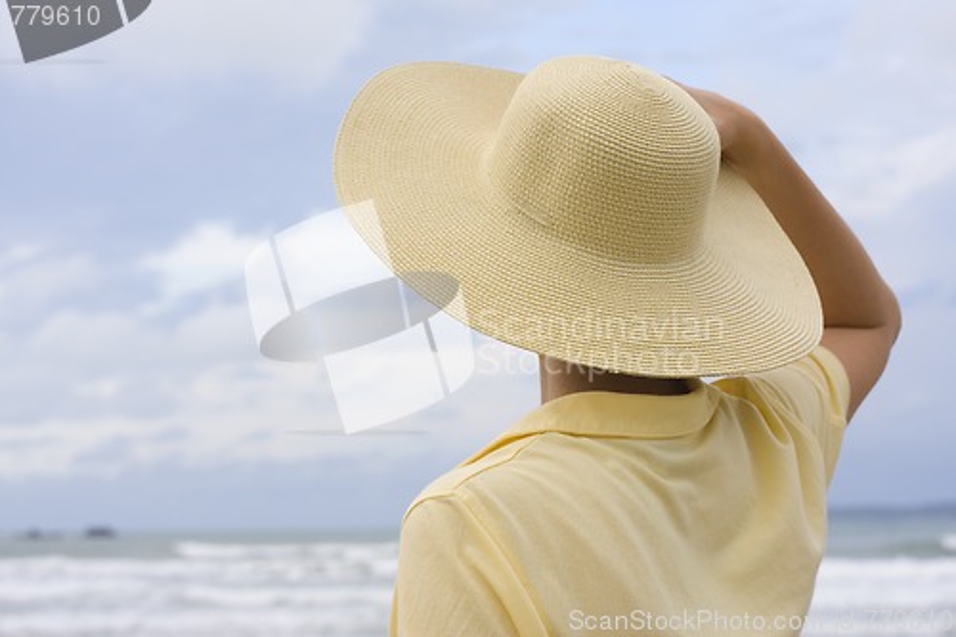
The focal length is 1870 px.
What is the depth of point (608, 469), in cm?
142.9
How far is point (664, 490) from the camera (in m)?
1.454
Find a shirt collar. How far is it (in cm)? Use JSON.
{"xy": [618, 416], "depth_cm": 146.2}
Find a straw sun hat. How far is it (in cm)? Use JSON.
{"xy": [576, 215], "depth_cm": 147.6}
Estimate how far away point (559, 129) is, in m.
1.467
